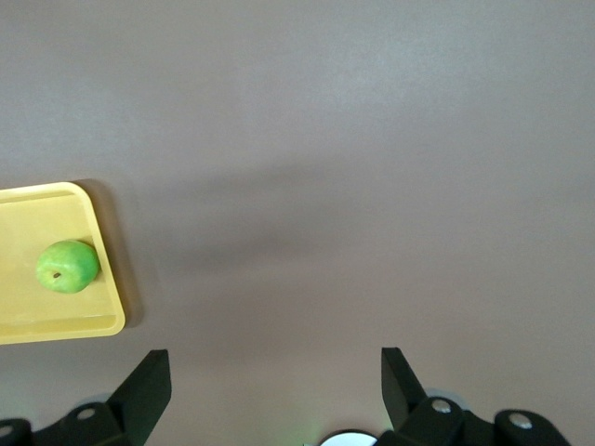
camera range to the spot at 547,98 - 18.8 inches.
the apple at 66,267 camera depth - 20.7 inches.
the spot at 258,384 depth (from camera) - 25.5 inches.
the tray at 55,330 depth value - 24.4 inches.
nearer to lens (the spot at 406,245 / the spot at 285,420) - The spot at 406,245.
the spot at 120,374 vs the spot at 565,277 depth delta - 4.6 inches.
depth reading for the spot at 51,124 - 21.2 inches.
